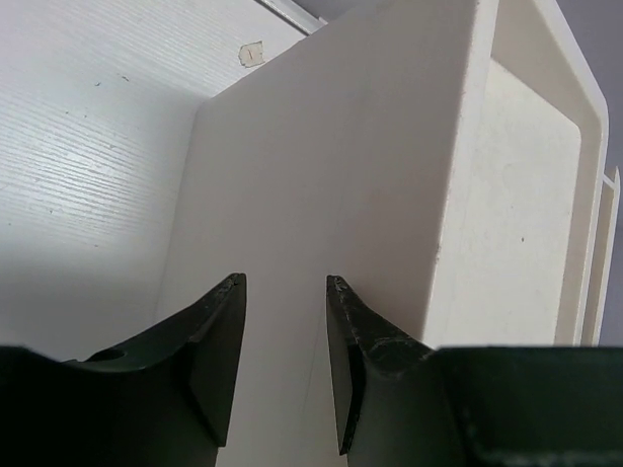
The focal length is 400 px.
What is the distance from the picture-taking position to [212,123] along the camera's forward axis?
12.15 inches

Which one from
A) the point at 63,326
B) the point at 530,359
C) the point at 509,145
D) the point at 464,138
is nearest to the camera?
the point at 530,359

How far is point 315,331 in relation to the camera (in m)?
0.161

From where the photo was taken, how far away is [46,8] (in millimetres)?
289

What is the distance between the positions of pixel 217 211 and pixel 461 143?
0.177 metres

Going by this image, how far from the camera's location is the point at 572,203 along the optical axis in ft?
0.852

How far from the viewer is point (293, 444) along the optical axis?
0.516 feet

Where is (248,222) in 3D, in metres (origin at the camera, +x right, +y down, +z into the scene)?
(-0.035, -0.006, 0.223)

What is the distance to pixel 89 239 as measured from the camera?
312 mm

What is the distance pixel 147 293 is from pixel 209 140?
143 mm

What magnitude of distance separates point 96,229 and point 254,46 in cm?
22.6

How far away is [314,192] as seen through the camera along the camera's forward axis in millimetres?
178

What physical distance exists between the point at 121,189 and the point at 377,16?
0.249m

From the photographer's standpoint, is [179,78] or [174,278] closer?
[174,278]

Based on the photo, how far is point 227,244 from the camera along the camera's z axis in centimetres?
24.0

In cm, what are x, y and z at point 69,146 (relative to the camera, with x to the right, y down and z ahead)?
(-18.8, -6.8, 30.1)

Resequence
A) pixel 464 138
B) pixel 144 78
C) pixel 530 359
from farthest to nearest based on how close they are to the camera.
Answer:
pixel 144 78 → pixel 464 138 → pixel 530 359

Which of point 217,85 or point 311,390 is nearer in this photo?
point 311,390

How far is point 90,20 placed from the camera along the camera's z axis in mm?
305

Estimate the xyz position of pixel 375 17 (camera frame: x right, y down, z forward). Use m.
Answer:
(0.027, -0.090, 0.167)

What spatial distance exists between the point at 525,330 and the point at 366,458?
0.193 meters

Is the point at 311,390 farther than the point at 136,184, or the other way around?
the point at 136,184

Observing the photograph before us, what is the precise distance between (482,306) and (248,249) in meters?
0.126
